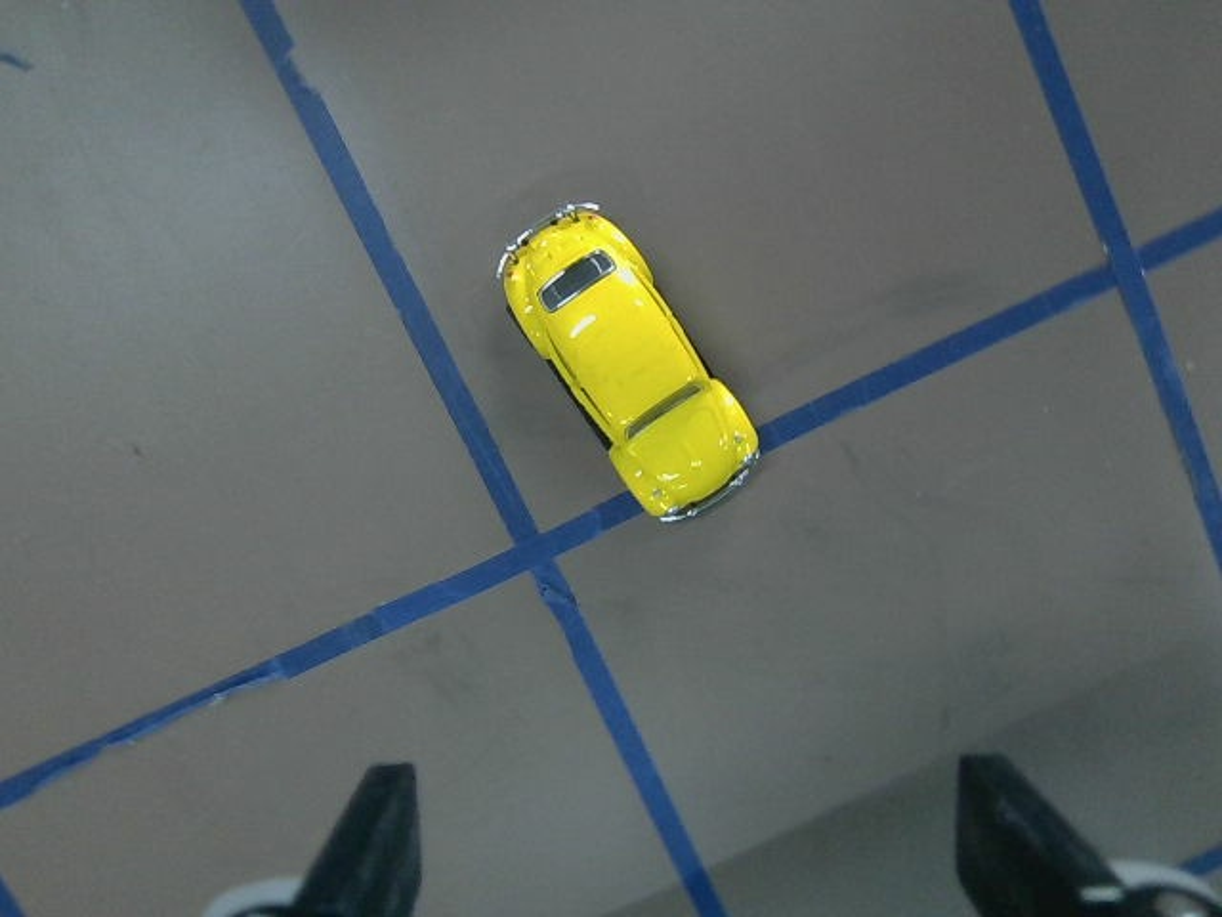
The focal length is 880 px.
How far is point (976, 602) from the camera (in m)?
0.336
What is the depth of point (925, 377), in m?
0.323
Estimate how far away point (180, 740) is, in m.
0.327
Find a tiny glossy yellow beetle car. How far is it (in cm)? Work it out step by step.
Pixel: (629, 381)
Edge pixels: (573, 399), (681, 326)
Span in the image = sqrt((681 - 573)^2 + (399 - 326)^2) = 130 px
True span ≈ 4.4 cm
Distance = focal length * true span / span in the image = 880 * 4.4 / 130 = 29.8 cm
